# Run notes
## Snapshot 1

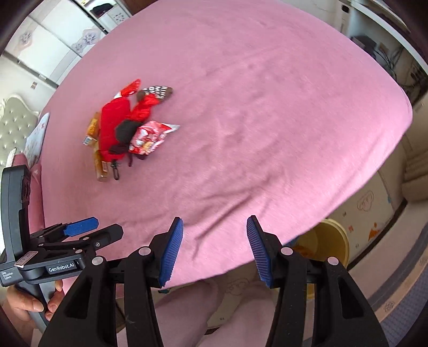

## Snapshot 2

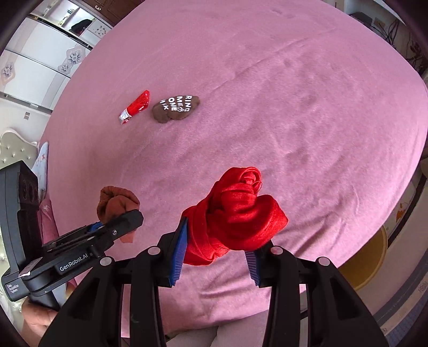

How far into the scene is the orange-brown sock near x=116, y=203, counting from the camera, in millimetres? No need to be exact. 154
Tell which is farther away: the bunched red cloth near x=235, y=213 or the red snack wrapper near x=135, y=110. red snack wrapper
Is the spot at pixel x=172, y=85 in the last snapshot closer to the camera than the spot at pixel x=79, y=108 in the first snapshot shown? Yes.
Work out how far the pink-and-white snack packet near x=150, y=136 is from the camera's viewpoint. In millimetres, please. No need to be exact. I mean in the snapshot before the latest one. 287
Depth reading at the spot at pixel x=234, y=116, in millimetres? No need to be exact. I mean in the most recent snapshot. 255
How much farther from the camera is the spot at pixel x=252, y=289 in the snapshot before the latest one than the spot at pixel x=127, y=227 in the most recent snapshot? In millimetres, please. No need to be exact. 425
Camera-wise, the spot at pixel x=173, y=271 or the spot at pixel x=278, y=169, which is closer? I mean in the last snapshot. spot at pixel x=173, y=271
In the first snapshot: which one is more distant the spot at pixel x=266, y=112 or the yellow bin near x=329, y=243 yellow bin near x=329, y=243
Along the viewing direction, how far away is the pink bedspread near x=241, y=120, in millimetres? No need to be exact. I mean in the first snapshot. 275
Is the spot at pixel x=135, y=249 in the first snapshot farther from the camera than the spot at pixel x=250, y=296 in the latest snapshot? Yes.
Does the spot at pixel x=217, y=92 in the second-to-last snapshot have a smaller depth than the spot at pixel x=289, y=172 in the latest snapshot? No.
